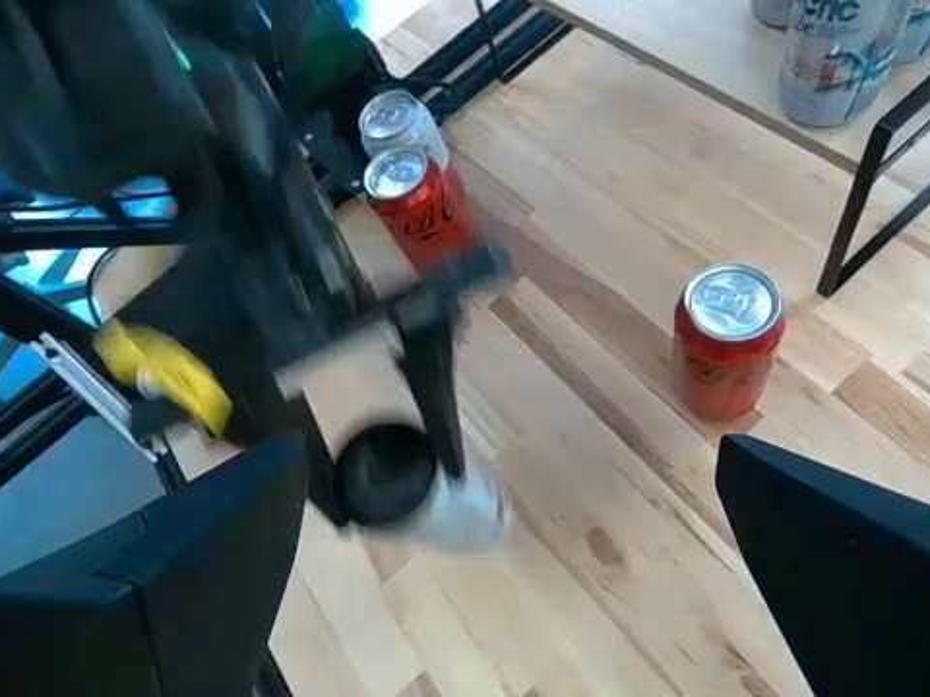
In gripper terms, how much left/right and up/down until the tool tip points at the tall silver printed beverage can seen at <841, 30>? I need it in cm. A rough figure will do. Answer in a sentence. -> Depth aside, aligning with the tall silver printed beverage can seen at <841, 30> needs a move of 18 cm to the right and 10 cm up.
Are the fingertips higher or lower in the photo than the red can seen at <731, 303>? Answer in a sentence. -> The fingertips are lower in the photo.
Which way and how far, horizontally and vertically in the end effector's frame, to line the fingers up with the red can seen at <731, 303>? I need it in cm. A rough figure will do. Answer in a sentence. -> The alignment correction needed for the red can seen at <731, 303> in the tool frame is 15 cm to the right and 5 cm down.
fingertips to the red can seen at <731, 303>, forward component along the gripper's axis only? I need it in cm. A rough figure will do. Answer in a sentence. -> Projected onto the approach axis, the distance from the fingertips to the red can seen at <731, 303> comes to 26 cm.
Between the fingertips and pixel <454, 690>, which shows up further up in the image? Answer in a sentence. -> The fingertips are further up in the image.
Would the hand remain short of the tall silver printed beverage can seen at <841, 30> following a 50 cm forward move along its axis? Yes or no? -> No.
